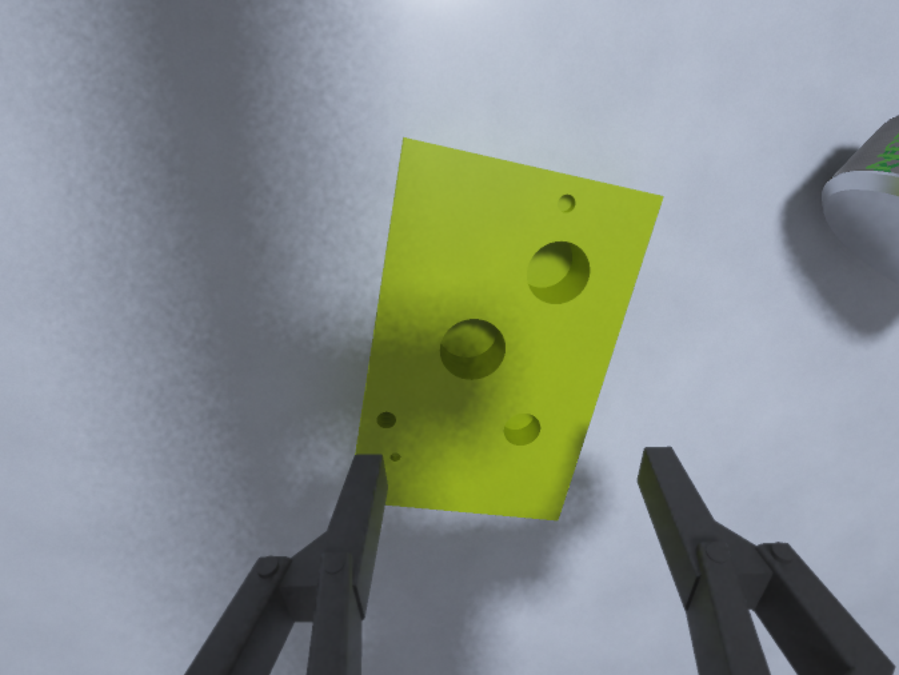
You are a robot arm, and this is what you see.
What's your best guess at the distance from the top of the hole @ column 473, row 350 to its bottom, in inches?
0.8 inches
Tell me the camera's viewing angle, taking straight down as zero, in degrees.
22°
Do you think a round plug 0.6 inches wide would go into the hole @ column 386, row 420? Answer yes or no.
No
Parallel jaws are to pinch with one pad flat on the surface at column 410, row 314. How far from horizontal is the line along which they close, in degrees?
90°
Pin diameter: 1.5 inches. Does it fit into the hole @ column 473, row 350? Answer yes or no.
No
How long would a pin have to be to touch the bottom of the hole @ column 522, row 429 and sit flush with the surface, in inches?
0.5 inches
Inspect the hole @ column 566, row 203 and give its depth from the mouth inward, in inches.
0.2 inches
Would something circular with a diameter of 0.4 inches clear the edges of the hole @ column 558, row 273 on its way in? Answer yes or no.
Yes
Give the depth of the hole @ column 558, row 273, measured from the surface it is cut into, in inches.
0.9 inches
